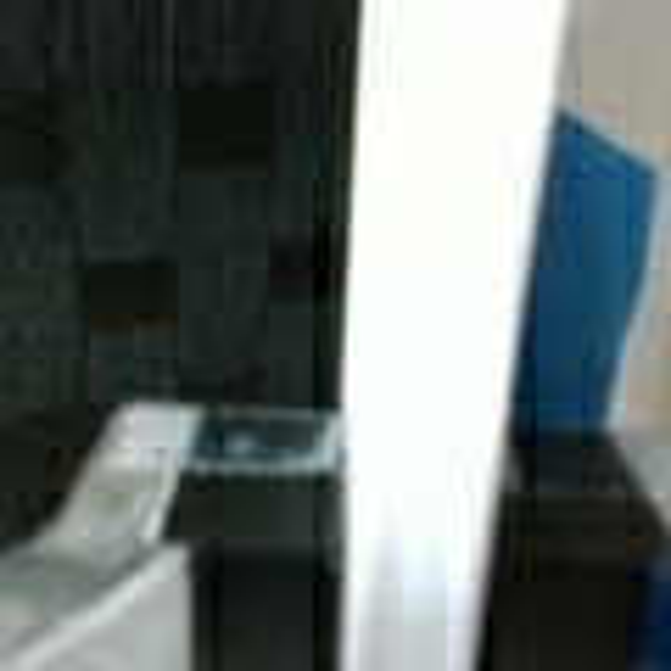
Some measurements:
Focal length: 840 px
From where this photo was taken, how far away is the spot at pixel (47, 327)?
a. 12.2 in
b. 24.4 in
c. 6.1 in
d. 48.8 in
a. 12.2 in

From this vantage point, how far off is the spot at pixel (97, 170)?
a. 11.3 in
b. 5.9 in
a. 11.3 in

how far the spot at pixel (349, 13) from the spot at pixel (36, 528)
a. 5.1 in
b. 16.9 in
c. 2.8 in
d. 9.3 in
d. 9.3 in

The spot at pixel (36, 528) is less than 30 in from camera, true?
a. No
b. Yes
b. Yes

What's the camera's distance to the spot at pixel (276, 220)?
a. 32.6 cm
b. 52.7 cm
a. 32.6 cm

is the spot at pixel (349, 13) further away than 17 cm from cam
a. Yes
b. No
a. Yes

